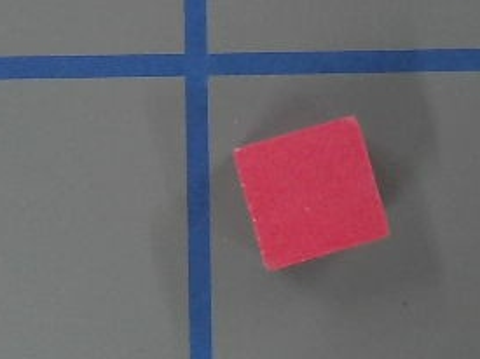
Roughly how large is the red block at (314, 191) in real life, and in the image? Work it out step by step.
Real size ~ 5.0 cm
Opposite edges: (247, 211), (373, 175)
Size in pixels = sqrt((373 - 247)**2 + (211 - 175)**2) = 131 px
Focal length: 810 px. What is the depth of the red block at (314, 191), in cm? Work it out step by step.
Depth = focal length * real size / size in pixels = 810 * 5.0 / 131 = 30.9 cm
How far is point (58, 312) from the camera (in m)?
0.355
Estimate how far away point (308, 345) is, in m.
0.360
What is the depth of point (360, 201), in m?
0.308
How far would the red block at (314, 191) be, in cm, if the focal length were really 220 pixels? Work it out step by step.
Depth = focal length * real size / size in pixels = 220 * 5.0 / 131 = 8.4 cm
